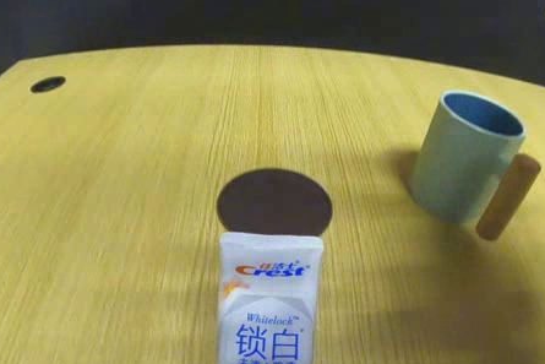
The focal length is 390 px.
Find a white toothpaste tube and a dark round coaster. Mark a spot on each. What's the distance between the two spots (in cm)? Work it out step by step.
White toothpaste tube: at (266, 261), depth ~ 13.7 cm
Dark round coaster: at (271, 202), depth ~ 33.4 cm
Offset across the image ~ 4.1 cm
Depth offset = 33.4 - 13.7 = 19.7 cm
Straight-line distance = sqrt(offset across the image**2 + depth offset**2) = sqrt(4.1**2 + 19.7**2) = 20.1 cm
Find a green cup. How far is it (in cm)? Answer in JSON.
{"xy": [473, 141], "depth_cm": 25.9}
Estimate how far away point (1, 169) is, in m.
0.359
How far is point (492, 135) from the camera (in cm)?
24.9
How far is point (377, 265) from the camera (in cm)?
29.1
